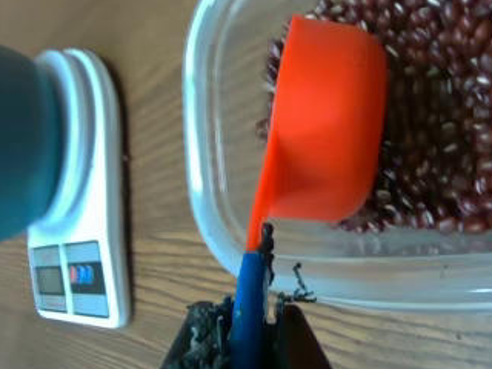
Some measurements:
Is the scale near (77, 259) less than 80 cm from where the fingers end? True or false? -> true
Report the horizontal and vertical correction that brings the gripper in line with the orange scoop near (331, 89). (Unit: cm) Just the number. Use signs: + is right and down. -> [1.8, -2.9]
What advance is still needed to bring the fingertips level with the orange scoop (cm)? Just the number. -> 5.8
